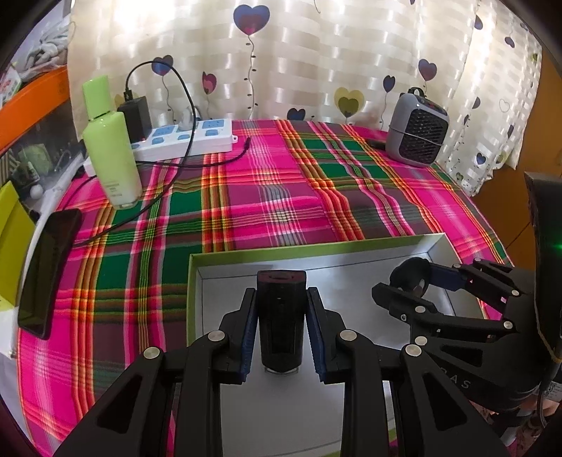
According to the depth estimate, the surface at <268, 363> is 10.7 cm from the camera.
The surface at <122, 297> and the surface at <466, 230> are 44.7 cm apart.
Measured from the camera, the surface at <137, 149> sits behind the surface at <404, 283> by 9.7 cm.
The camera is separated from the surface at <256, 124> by 35.4 cm.
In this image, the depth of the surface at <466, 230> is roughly 24.9 cm.
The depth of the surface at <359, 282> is 17.7 cm.
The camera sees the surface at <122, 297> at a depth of 14.3 cm.
